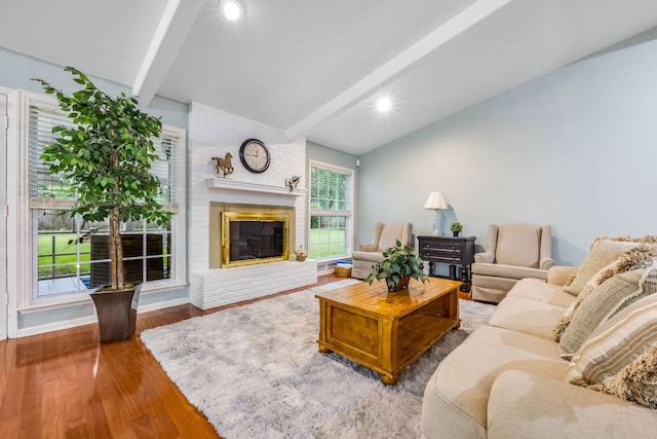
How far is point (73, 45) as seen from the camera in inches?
92.7

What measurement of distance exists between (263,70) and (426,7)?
1.65 m

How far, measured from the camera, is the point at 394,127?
4.75 metres

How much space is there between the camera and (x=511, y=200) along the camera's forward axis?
4.01 metres

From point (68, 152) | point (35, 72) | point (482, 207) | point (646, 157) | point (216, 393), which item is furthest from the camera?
point (482, 207)

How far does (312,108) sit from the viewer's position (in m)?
3.68

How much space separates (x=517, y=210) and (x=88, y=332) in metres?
5.29

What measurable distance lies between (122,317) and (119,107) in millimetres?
1754

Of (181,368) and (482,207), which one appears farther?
(482,207)

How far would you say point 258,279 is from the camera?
3.56m

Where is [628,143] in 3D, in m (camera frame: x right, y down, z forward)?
(3.51, -0.89, 3.19)

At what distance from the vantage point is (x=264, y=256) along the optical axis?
398 centimetres

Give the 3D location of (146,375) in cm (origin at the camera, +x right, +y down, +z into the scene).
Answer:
(-121, 104, 182)

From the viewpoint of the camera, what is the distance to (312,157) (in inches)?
193

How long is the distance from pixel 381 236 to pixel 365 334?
3274 millimetres

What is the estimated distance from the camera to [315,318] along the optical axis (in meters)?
2.77

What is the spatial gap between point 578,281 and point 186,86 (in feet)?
13.3

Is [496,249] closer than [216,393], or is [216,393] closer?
[216,393]

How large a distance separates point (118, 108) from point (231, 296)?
86.2 inches

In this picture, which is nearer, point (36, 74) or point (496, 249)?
point (36, 74)

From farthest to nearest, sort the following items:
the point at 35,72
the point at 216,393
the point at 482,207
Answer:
1. the point at 482,207
2. the point at 35,72
3. the point at 216,393

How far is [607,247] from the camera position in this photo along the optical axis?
74.5 inches

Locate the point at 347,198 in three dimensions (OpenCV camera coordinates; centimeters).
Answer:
(40, -43, 571)
